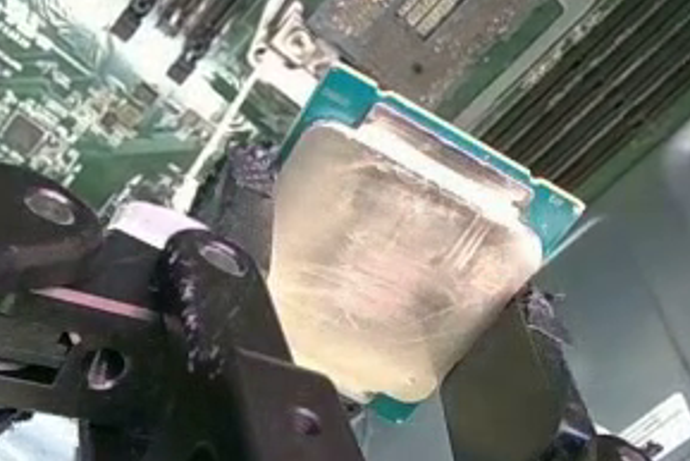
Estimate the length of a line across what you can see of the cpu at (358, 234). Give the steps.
Actual span ≈ 4.1 cm
Opposite edges: (275, 185), (492, 315)
Apparent span = √((492 − 275)² + (315 − 185)²) = 253 px
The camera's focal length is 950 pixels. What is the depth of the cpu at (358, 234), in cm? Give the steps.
Distance from the camera = focal length × actual span / apparent span = 950 × 4.1 / 253 = 15.4 cm
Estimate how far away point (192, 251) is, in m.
0.11
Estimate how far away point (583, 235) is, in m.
0.33
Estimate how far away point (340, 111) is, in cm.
13.5
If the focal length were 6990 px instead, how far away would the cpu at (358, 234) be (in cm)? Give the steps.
Distance from the camera = focal length × actual span / apparent span = 6990 × 4.1 / 253 = 113.3 cm
